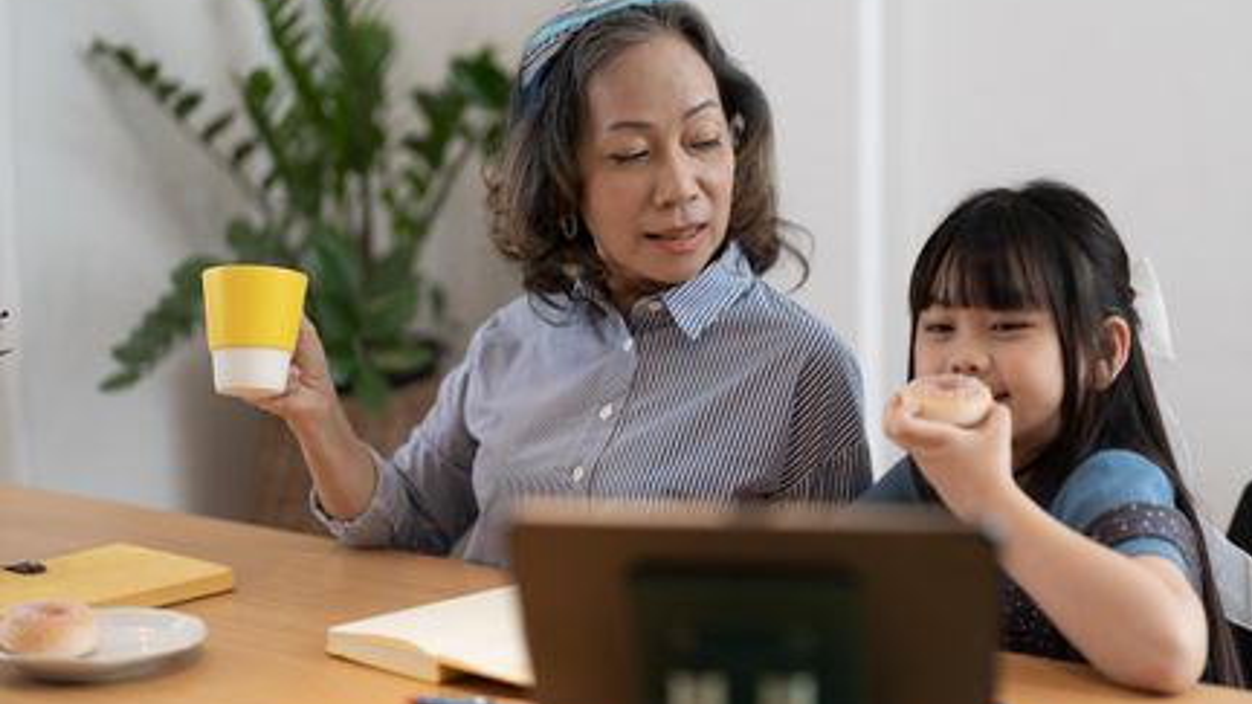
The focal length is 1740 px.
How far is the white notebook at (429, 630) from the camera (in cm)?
152.1
